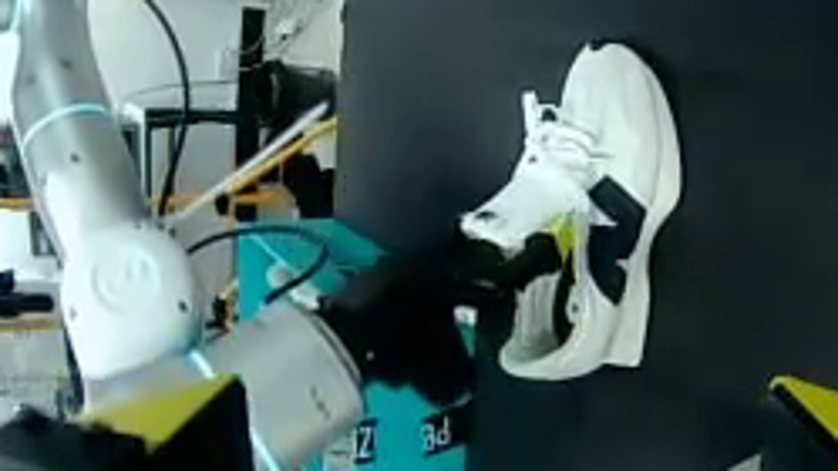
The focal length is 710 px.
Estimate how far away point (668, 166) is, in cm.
55.6
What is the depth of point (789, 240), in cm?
49.3
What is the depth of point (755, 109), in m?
0.518
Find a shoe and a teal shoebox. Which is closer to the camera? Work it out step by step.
Shoe: at (597, 183), depth ≈ 56.0 cm
Teal shoebox: at (395, 469), depth ≈ 75.4 cm
Comparison: 56.0 < 75.4
Answer: shoe
